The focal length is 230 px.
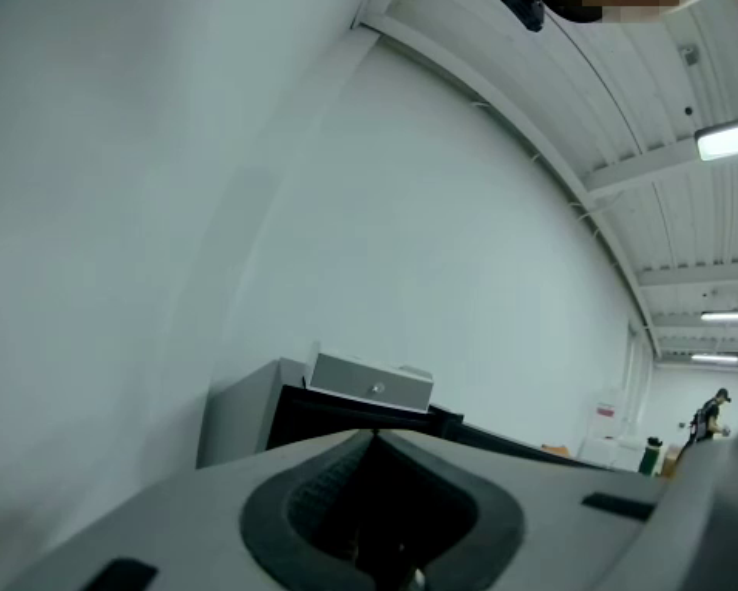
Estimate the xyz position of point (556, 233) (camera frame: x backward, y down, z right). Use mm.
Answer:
(-1284, -427, 1235)

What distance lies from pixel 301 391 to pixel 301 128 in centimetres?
81.2

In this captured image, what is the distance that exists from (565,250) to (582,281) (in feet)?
1.115

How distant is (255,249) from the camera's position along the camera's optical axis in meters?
0.615

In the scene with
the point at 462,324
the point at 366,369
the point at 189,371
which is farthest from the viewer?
the point at 462,324

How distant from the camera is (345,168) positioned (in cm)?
75.5

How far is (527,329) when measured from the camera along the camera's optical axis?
1053 mm

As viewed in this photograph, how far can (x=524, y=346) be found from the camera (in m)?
1.032

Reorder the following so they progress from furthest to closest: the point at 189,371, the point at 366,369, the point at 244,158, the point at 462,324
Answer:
the point at 462,324, the point at 244,158, the point at 189,371, the point at 366,369

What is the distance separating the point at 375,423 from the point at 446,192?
2.997 ft

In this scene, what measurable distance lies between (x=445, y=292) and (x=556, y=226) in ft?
3.806

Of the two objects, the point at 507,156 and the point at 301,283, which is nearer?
the point at 301,283

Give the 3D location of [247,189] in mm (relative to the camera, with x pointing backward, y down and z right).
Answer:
(-606, -313, -349)

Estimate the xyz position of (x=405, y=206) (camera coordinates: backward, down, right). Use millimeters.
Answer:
(-832, -332, 133)

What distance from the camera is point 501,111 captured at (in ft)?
3.611

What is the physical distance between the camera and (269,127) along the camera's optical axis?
2.130ft

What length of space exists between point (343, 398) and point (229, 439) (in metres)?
0.442

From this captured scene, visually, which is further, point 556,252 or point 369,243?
point 556,252

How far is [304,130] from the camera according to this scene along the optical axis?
69.8 cm

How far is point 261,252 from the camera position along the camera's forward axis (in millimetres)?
624

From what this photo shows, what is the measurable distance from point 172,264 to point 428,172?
95.1 centimetres

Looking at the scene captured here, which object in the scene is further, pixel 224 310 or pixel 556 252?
pixel 556 252

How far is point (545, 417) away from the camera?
1094 mm
